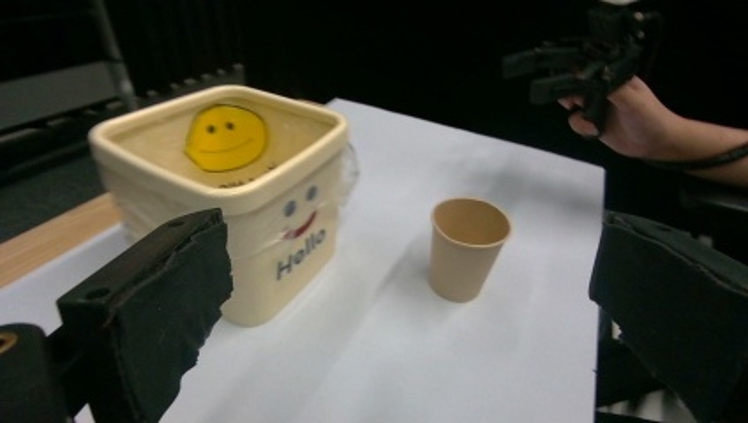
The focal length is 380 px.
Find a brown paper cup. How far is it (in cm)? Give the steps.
Position in the image: (471, 222)
Edge pixels: (435, 291), (482, 200)
Size in pixels = sqrt((482 - 435)**2 + (291 - 200)**2) = 102 px
Real size ~ 10.0 cm
Distance = focal length * real size / size in pixels = 380 * 10.0 / 102 = 37.3 cm
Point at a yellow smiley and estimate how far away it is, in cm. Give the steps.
Position in the image: (226, 138)
Edge pixels: (187, 137), (265, 137)
Size in pixels = 265 - 187 = 78 px
Real size ~ 7.5 cm
Distance = focal length * real size / size in pixels = 380 * 7.5 / 78 = 36.5 cm
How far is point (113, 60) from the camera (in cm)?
161.1
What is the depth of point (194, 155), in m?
0.384
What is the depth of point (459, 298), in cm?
36.9
